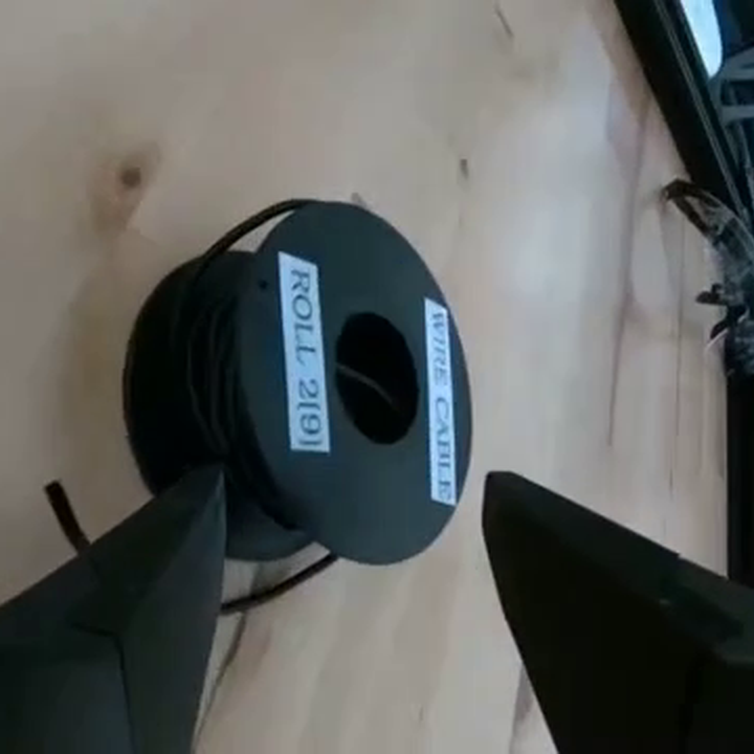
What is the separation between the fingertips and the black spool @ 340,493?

4 millimeters

